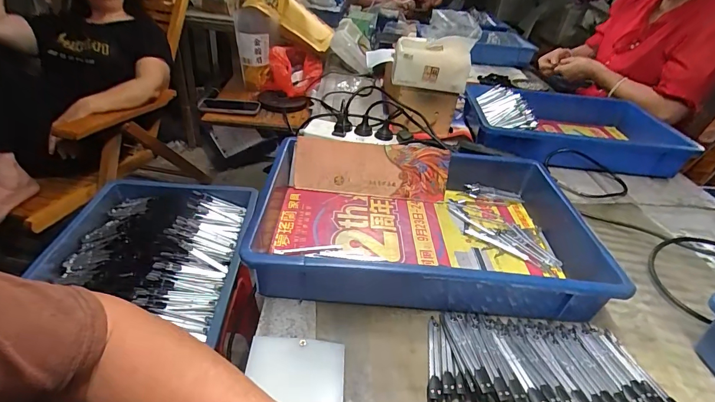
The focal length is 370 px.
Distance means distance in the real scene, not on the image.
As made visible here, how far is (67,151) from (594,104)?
4.112 feet

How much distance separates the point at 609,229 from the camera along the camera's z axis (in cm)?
60.1

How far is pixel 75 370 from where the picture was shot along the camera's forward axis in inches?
9.68

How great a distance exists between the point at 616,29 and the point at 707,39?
28.4 centimetres

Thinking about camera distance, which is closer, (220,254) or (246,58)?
(220,254)

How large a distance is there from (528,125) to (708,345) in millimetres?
427

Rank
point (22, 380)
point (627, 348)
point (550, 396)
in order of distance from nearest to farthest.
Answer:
point (22, 380)
point (550, 396)
point (627, 348)

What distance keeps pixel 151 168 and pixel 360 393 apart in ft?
4.419

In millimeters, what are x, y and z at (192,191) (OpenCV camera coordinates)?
(-316, -17, 714)

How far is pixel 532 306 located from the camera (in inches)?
17.23

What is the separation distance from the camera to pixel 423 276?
395 mm

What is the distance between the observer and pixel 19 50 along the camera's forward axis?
1016 mm

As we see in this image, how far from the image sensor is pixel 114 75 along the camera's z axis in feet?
3.403

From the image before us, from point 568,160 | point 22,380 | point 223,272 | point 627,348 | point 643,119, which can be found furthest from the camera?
point 643,119

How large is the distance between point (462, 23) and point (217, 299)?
113.3cm

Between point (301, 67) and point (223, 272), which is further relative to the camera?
point (301, 67)

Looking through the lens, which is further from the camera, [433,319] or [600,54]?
[600,54]

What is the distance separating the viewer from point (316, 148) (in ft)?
1.942

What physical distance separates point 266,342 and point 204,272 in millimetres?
274

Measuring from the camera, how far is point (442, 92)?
0.768 metres

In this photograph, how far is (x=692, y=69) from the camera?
2.741 ft

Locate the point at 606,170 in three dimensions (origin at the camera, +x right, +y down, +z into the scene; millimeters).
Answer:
(497, -61, 748)

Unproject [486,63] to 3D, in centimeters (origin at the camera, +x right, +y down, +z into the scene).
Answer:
(43.7, -46.5, 126.9)
